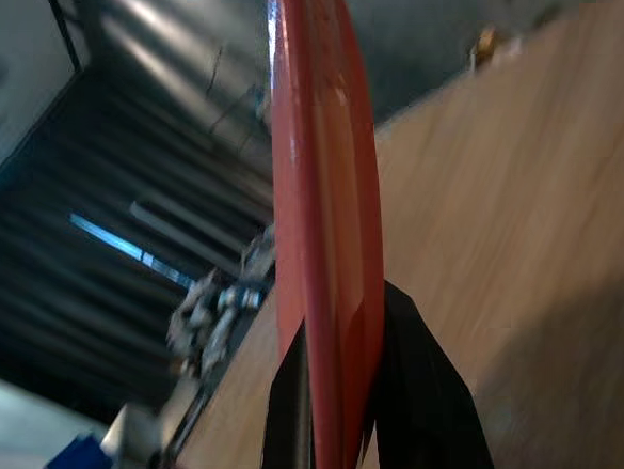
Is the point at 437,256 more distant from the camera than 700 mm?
no

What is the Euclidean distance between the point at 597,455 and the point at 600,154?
191 mm

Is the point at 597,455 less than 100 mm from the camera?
no

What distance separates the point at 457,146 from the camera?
485 mm

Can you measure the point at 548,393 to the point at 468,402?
178 mm

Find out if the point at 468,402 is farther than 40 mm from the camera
yes

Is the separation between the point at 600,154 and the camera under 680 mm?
yes

